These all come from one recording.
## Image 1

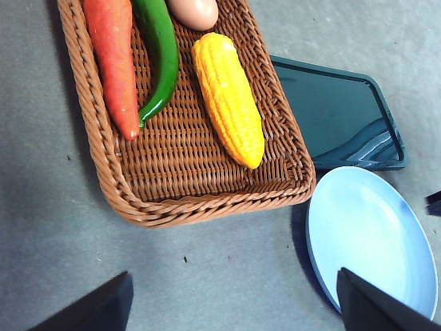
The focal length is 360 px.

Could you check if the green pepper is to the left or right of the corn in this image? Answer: Left
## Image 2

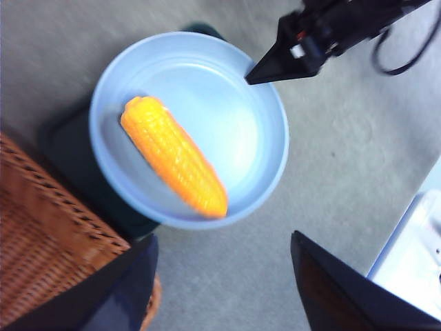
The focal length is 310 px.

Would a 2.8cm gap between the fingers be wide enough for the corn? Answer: No
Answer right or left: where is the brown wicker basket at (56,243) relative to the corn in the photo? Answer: Left
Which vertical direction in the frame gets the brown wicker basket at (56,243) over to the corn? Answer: Up
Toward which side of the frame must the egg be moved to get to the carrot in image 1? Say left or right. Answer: Left
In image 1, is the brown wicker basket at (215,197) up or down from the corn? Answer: Down
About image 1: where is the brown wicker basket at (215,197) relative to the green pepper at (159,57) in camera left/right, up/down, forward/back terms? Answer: Right by 5.5cm, down by 13.1cm, back by 4.7cm
